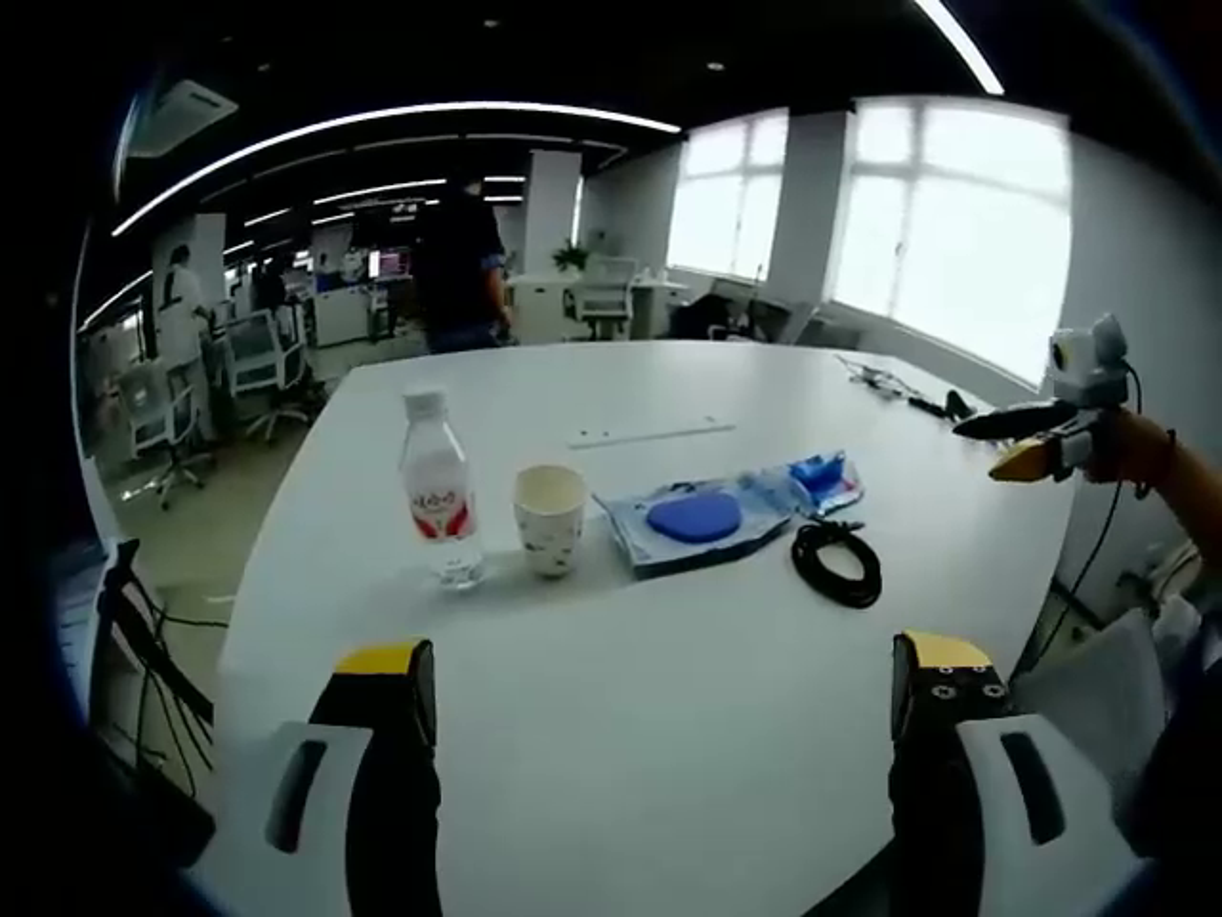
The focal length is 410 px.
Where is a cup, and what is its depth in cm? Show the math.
Pixel: (548, 491)
Opposite edges: (549, 465), (549, 577)
Size in pixels = 577 - 465 = 112 px
Real size ≈ 10.0 cm
Distance = focal length × real size / size in pixels = 410 × 10.0 / 112 = 36.6 cm
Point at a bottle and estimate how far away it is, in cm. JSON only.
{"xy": [434, 469], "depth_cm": 25.6}
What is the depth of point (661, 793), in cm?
19.2
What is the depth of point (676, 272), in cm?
406.2
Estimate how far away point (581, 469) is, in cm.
51.6
